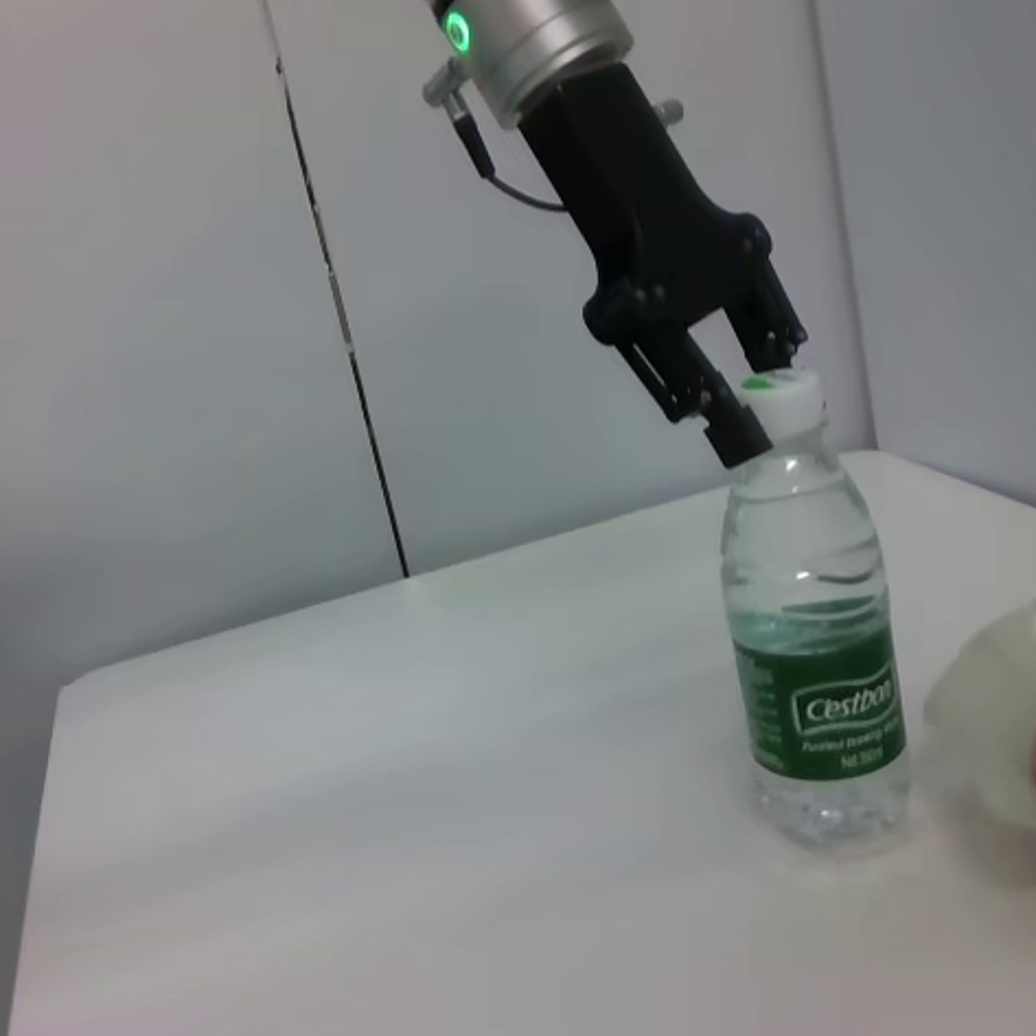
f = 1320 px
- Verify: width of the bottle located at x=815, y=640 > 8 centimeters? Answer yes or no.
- no
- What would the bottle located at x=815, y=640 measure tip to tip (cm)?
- about 18.2 centimeters
